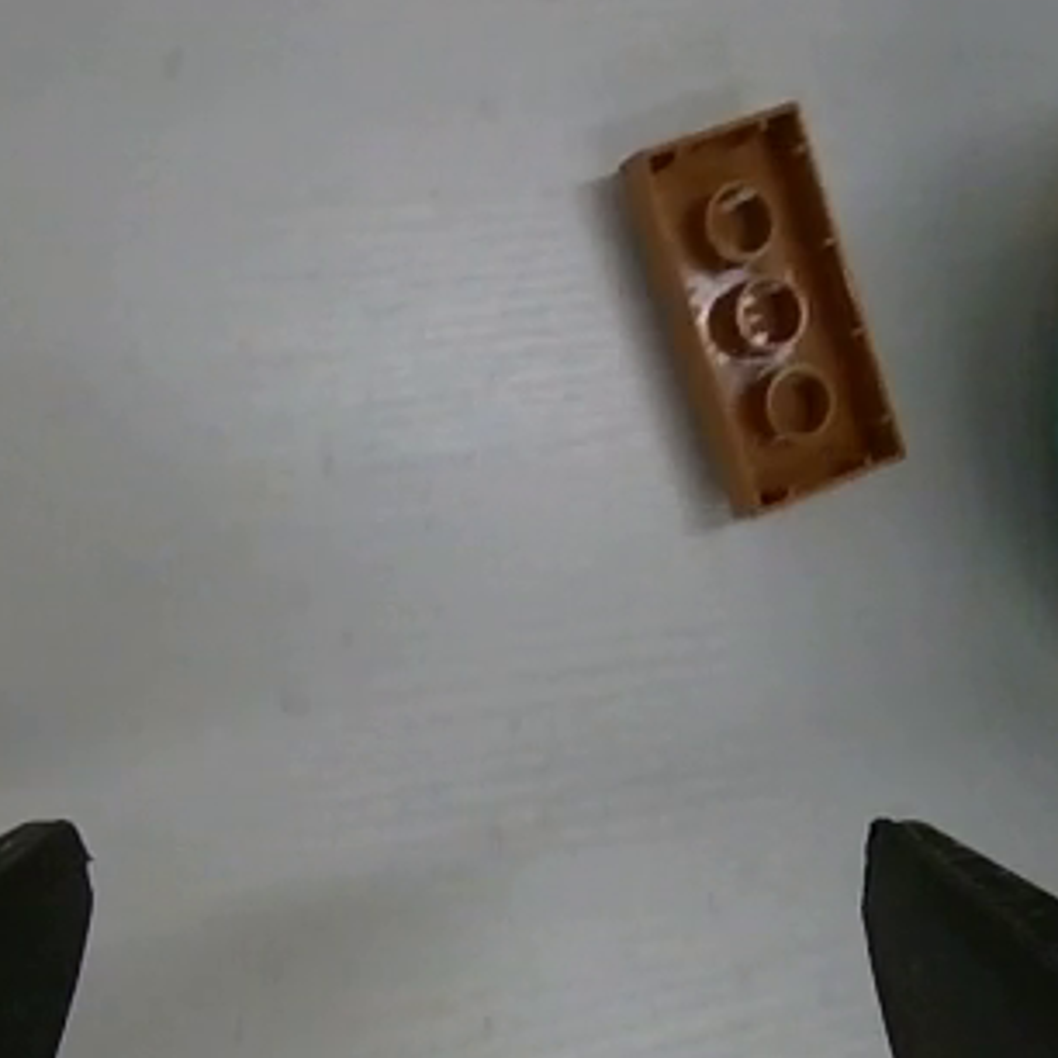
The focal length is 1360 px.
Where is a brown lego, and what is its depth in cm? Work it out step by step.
Location: (727, 202)
Endpoints: (706, 133), (819, 489)
Span in the image = √((819 - 706)² + (489 - 133)²) = 374 px
Real span ≈ 6.4 cm
Depth = focal length × real span / span in the image = 1360 × 6.4 / 374 = 23.3 cm
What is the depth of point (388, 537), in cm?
22.5
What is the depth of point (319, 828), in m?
0.226
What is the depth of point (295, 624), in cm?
22.2
